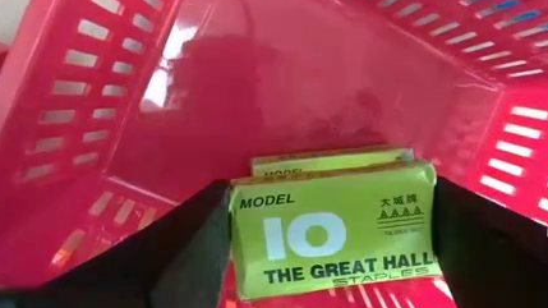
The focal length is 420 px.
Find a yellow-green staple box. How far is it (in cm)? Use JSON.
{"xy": [334, 226], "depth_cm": 10.3}
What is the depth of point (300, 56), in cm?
14.2
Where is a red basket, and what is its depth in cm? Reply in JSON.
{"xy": [252, 30], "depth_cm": 13.7}
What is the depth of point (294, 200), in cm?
10.3
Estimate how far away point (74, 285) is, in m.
0.056
